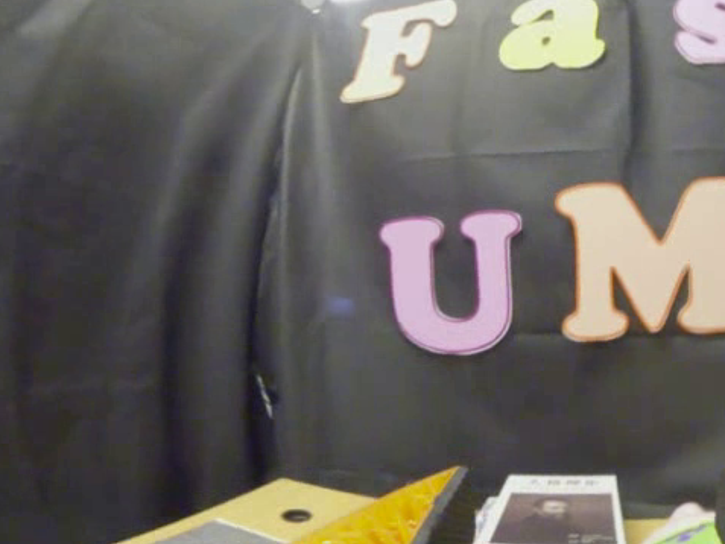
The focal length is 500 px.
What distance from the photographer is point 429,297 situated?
1.019m

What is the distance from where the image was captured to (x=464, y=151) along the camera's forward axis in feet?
3.402

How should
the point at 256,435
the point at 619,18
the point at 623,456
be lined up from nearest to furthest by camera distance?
1. the point at 623,456
2. the point at 619,18
3. the point at 256,435

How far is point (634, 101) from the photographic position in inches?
33.20

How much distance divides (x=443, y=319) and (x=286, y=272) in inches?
16.11

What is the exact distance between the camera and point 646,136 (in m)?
0.818

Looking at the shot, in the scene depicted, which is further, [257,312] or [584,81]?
[257,312]

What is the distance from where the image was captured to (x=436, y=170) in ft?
3.492

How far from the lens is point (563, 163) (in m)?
0.906

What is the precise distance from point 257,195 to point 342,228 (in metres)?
0.261

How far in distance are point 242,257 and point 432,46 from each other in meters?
0.738

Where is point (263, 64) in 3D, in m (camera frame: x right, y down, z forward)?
(-0.340, -0.629, 1.286)

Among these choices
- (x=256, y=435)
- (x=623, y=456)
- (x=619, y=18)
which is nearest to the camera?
(x=623, y=456)

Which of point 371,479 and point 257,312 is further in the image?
point 257,312

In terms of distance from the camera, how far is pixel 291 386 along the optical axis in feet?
3.719

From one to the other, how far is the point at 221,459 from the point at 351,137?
896 millimetres

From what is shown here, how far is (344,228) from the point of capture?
1.161 metres

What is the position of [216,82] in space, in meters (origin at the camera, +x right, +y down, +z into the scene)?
(-0.428, -0.517, 1.165)

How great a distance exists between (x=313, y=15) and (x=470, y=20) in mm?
585

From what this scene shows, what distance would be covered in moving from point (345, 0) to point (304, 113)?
0.487 meters

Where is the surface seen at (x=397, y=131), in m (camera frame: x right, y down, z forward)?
(0.062, -0.372, 1.145)

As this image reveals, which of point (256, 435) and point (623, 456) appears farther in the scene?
point (256, 435)

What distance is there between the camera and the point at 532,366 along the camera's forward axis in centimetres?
88.2
